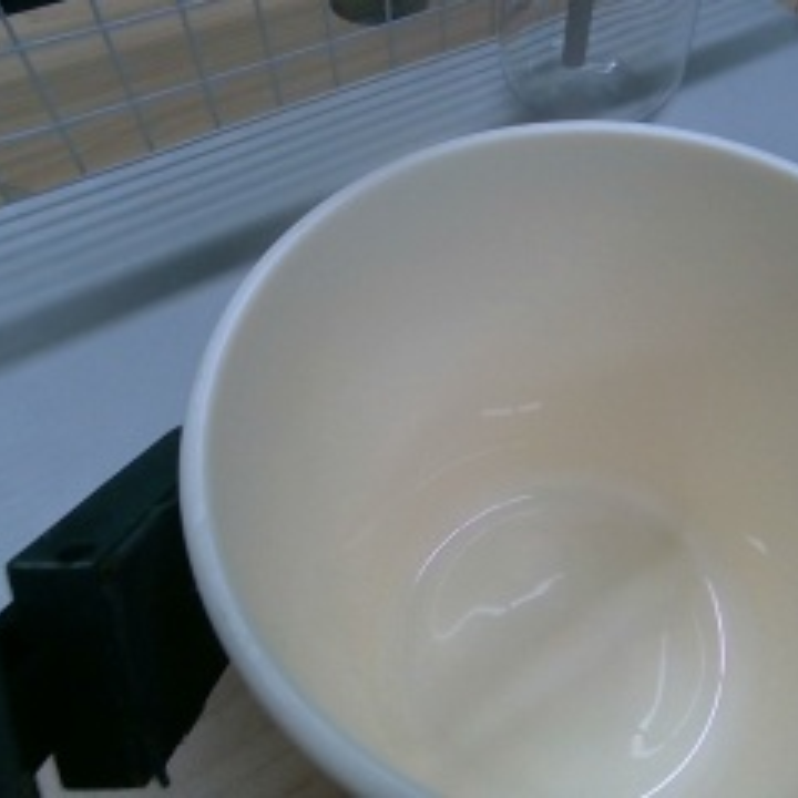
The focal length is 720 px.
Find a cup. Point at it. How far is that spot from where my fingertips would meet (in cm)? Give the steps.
Where the fingertips would meet: at (570, 447), depth ≈ 11.4 cm
Cup: at (593, 54), depth ≈ 25.2 cm
Forward = object depth - fingertip depth = 25.2 - 11.4 = 13.8 cm
Right of the fingertips ≈ 2.0 cm
Down from the fingertips ≈ -12.8 cm
Straight-line distance = √(forward² + right² + down²) = √(13.8² + 2.0² + (-12.8)²) = 18.9 cm
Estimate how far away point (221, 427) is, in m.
0.072
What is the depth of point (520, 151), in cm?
9.4
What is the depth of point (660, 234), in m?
0.101
